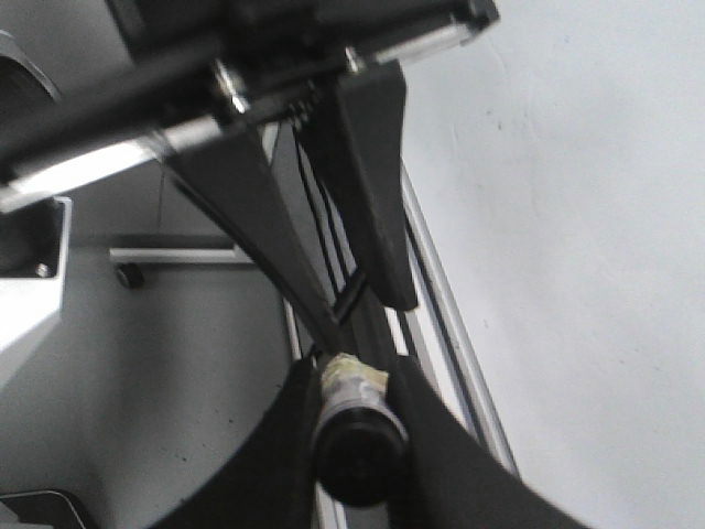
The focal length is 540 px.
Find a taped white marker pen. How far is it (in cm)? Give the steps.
Location: (355, 442)
Endpoints: (315, 425), (408, 438)
Size in pixels = √((408 − 315)² + (438 − 425)²) = 94 px
Real size ≈ 1.4 cm
Depth = focal length × real size / size in pixels = 540 × 1.4 / 94 = 8.0 cm
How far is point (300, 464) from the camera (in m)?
0.074
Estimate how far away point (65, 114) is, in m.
0.131
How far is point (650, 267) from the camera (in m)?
0.267
